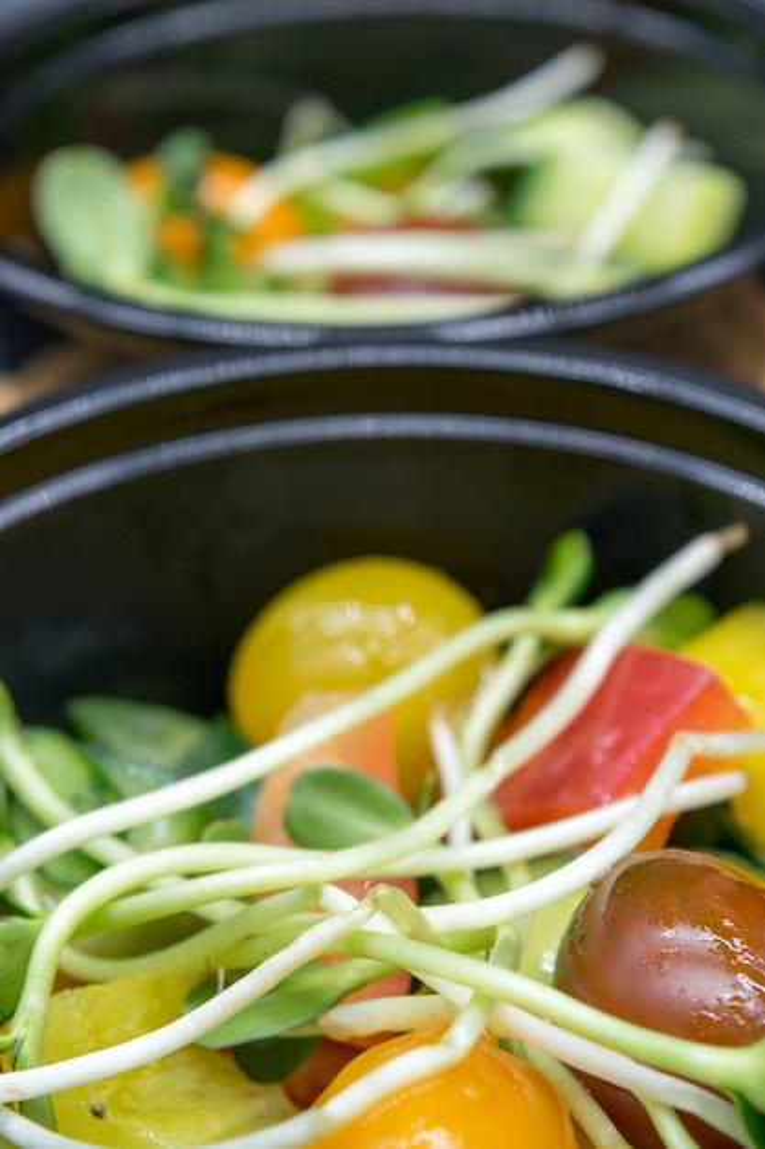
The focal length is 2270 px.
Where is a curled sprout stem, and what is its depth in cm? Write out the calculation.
Location: (413, 133)
Edges: (230, 206), (600, 63)
Span in the image = √((600 - 230)² + (206 - 63)²) = 397 px
Physical span ≈ 5.7 cm
Depth = focal length × physical span / span in the image = 2270 × 5.7 / 397 = 32.6 cm
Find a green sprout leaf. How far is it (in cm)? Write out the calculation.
Location: (287, 1001)
Edges: (200, 1039), (384, 968)
Span in the image = √((384 - 200)² + (1039 - 968)²) = 197 px
Physical span ≈ 1.5 cm
Depth = focal length × physical span / span in the image = 2270 × 1.5 / 197 = 17.3 cm
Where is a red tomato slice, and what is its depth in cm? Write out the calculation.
Location: (615, 736)
Edges: (496, 804), (716, 678)
Span in the image = √((716 - 496)² + (804 - 678)²) = 254 px
Physical span ≈ 2.2 cm
Depth = focal length × physical span / span in the image = 2270 × 2.2 / 254 = 19.7 cm
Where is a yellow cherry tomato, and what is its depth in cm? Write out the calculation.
Location: (354, 648)
Edges: (230, 672), (479, 615)
Span in the image = √((479 - 230)² + (672 - 615)²) = 255 px
Physical span ≈ 2.4 cm
Depth = focal length × physical span / span in the image = 2270 × 2.4 / 255 = 21.4 cm
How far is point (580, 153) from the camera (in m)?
0.318
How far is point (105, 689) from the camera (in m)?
0.218
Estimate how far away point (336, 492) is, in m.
0.219
